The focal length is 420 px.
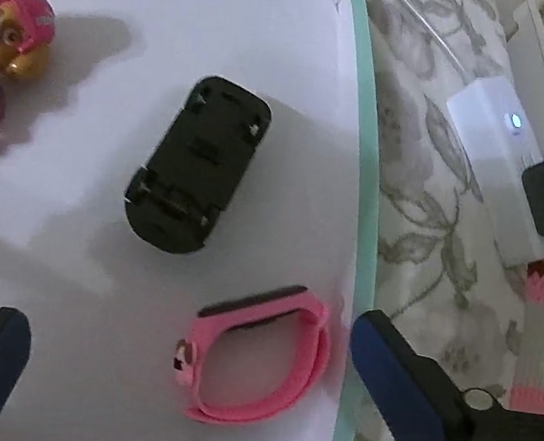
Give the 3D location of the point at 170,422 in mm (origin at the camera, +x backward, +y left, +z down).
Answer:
(-151, 38, 83)

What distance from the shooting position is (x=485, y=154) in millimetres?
233

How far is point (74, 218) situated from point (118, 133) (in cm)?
4.3

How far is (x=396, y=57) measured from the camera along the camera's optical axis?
9.60 inches

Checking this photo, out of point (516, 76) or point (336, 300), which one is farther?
point (516, 76)

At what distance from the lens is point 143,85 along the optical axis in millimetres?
179

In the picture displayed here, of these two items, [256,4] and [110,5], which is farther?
[256,4]

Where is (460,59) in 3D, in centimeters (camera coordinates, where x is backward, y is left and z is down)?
(-27.1, -14.6, -11.4)

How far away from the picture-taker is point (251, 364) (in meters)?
0.167

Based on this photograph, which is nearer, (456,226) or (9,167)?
(9,167)

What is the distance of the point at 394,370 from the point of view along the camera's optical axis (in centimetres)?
9.3

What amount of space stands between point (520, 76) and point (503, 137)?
0.223 meters

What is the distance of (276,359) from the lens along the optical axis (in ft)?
0.562

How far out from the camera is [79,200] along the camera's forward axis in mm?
158

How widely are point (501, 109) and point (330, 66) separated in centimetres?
11.5

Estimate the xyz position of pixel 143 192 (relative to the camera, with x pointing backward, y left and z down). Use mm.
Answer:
(-144, 46, -10)

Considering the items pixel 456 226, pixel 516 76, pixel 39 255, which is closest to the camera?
pixel 39 255

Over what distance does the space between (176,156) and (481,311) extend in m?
0.194

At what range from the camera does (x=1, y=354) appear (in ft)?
0.269

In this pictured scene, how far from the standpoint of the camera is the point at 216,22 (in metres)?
0.201

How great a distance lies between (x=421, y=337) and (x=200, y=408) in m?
0.121

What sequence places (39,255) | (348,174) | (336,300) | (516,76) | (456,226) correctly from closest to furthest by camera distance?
(39,255)
(336,300)
(348,174)
(456,226)
(516,76)

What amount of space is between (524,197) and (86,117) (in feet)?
0.805
